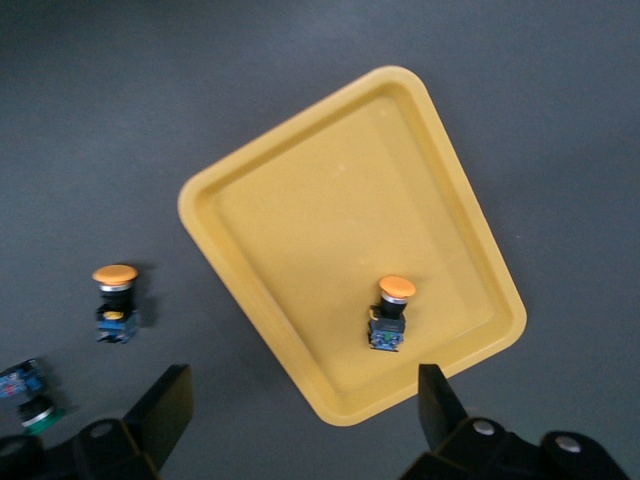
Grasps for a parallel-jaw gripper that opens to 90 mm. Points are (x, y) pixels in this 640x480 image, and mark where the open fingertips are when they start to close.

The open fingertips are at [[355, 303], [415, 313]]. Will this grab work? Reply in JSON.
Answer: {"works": true}

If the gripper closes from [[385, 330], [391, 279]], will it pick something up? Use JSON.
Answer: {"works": false, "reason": "too_narrow"}

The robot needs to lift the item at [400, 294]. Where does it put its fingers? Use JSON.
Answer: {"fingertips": [[362, 303], [409, 314]]}

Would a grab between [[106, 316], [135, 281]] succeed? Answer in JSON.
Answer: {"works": false, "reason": "too_narrow"}

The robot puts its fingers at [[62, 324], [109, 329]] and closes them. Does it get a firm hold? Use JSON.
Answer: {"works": false, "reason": "finger_hits_object"}

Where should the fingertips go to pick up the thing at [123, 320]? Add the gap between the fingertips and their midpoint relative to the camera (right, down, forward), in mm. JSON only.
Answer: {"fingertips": [[97, 298], [144, 304]], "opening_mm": 51, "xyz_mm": [-222, 66, 422]}

